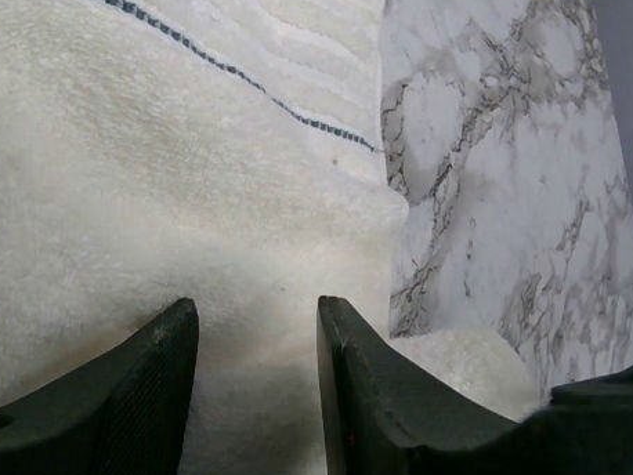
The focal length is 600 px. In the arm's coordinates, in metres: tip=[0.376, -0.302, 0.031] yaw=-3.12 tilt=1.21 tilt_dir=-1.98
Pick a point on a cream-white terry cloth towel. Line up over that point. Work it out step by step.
Cream-white terry cloth towel: at (162, 173)
Spot straight below the gripper: (220, 310)
Offset right in the picture ≈ -0.020 m
Offset up in the picture ≈ 0.032 m
Picture right, in the arm's axes = (cos(yaw), sin(yaw)) = (cos(-3.12), sin(-3.12)) = (-1.000, -0.022)
Picture up, in the arm's axes = (-sin(yaw), cos(yaw)) = (0.022, -1.000)
Move = offset right × picture right + offset up × picture up = -0.020 × (-1.000, -0.022) + 0.032 × (0.022, -1.000) = (0.021, -0.032) m
New position = tip + move = (0.376, -0.302) + (0.021, -0.032) = (0.397, -0.334) m
Length of the move = √(0.021² + (-0.032)²) = 0.038 m
Already lined up (within 0.02 m)? 0.038 ≥ 0.02, so no
